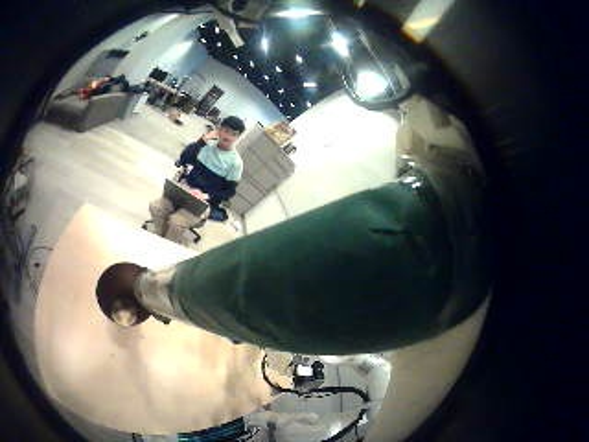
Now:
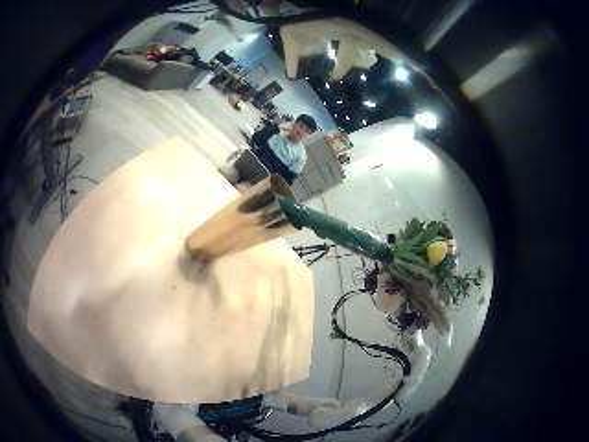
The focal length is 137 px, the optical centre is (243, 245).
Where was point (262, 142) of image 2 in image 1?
[193, 159]
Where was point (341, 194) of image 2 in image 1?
[296, 184]
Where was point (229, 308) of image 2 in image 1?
[166, 359]
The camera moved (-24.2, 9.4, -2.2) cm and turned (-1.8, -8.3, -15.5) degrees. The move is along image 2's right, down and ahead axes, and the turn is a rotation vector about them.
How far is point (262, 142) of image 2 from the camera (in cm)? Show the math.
Match in image 1: (193, 159)
Lens distortion: too large to triangulate
Depth by eye ≈ 102.5 cm
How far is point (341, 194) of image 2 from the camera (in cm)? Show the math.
Match in image 1: (296, 184)
Lens distortion: too large to triangulate
Depth by eye ≈ 174.4 cm
